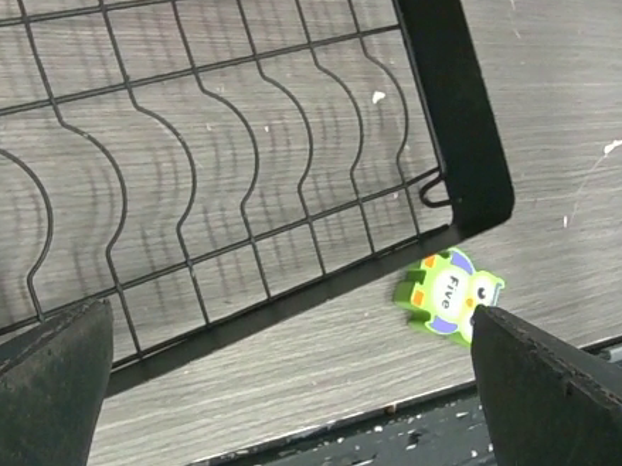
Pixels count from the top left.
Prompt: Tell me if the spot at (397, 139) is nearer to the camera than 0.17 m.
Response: no

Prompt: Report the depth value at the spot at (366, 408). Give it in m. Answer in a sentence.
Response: The camera is 0.365 m from the spot at (366, 408).

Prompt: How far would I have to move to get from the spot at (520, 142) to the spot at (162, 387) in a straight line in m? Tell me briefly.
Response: About 0.304 m apart.

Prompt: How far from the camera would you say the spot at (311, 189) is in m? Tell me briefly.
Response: Maybe 0.359 m.

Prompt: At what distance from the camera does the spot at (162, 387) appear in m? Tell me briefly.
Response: Roughly 0.307 m.

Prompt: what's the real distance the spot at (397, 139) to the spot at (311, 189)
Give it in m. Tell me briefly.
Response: approx 0.073 m

